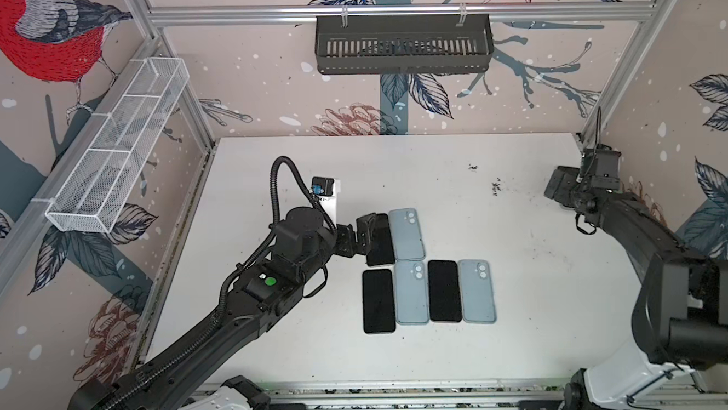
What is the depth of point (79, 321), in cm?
77.5
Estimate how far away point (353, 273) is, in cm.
94.7
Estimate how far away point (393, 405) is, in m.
0.777
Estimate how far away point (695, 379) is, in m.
0.840
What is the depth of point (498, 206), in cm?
109.2
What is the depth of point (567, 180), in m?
0.865
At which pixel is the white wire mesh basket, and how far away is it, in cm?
(90, 200), 71.2 cm
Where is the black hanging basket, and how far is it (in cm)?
(366, 44), 110.2 cm
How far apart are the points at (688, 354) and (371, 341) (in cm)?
56.0
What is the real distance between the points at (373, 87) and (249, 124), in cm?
41.2
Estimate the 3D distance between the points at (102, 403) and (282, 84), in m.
0.891
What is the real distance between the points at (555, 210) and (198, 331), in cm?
91.8
